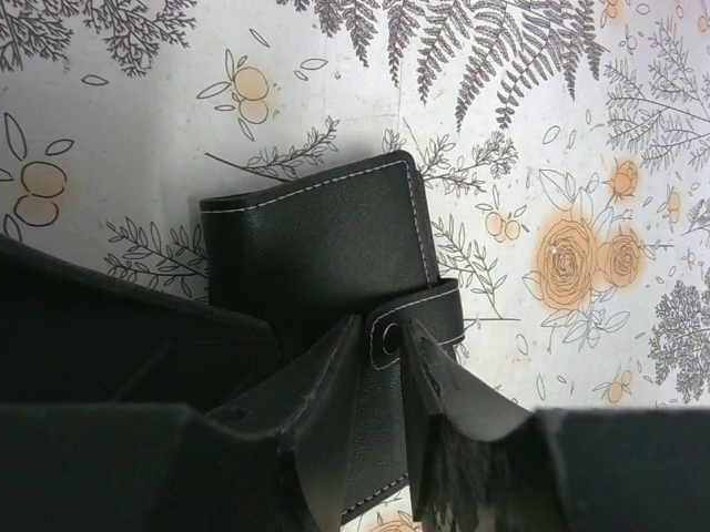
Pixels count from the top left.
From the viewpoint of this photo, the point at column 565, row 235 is 21.1 cm away.
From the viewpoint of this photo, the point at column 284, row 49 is 14.8 cm away.
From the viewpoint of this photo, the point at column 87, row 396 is 9.1 cm away.
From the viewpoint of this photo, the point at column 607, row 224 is 22.4 cm away.
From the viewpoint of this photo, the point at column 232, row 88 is 14.2 cm away.
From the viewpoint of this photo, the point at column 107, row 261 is 13.1 cm away.
